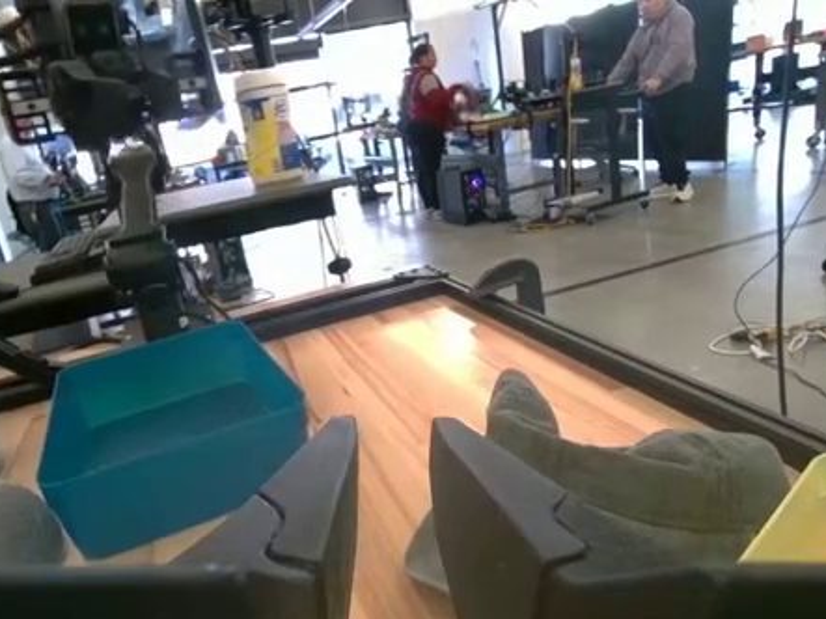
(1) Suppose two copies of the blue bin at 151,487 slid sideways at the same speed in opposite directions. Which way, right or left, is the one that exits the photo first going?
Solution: Left
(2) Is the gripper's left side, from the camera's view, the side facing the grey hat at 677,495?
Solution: No
